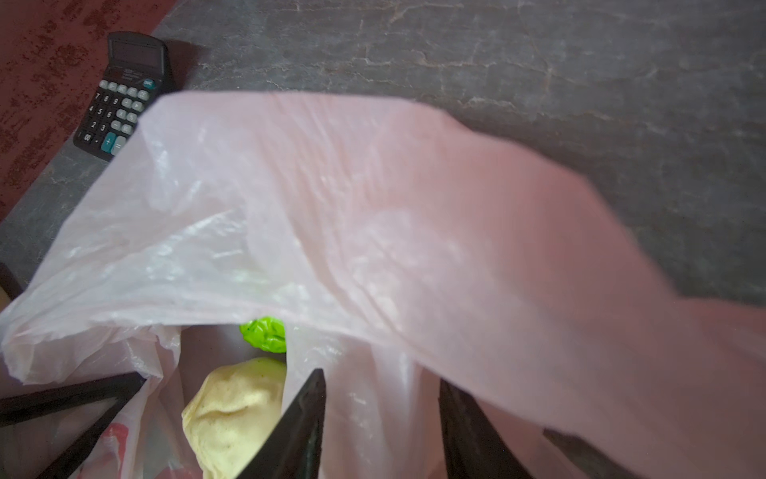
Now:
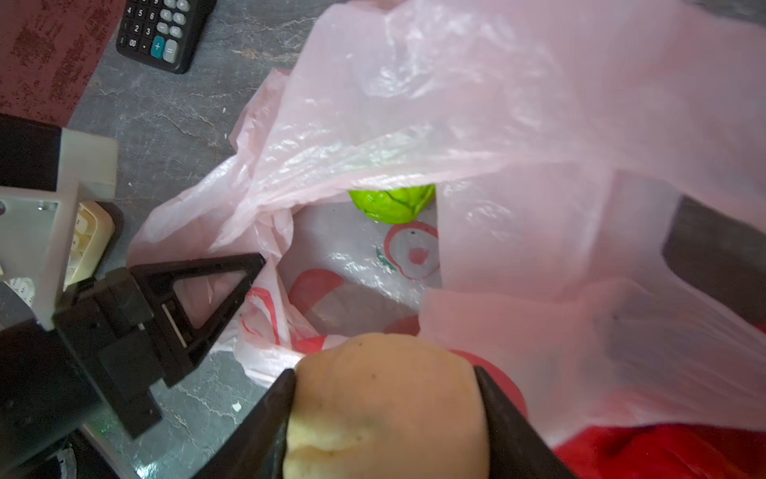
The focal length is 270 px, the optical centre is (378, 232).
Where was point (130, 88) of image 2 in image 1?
[78, 178]
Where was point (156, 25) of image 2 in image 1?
[111, 123]
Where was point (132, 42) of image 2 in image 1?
[87, 136]
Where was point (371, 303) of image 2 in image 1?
hidden
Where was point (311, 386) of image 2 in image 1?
moved
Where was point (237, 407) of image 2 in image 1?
out of view
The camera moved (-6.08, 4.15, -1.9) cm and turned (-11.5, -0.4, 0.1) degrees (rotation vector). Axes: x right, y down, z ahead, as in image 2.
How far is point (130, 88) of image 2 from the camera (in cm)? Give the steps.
Same point in image 1: (78, 178)
Lens distortion: small, but non-square pixels can throw off triangulation
Depth ~ 34.0 cm
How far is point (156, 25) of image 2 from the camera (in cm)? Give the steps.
Same point in image 1: (111, 123)
Lens distortion: small, but non-square pixels can throw off triangulation
Depth ~ 31.2 cm
